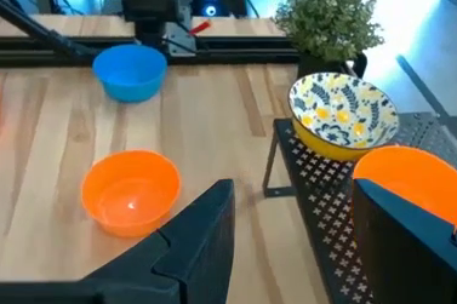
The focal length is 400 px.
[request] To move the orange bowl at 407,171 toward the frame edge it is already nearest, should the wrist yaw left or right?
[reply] left
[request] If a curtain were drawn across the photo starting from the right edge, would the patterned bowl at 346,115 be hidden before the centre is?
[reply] yes
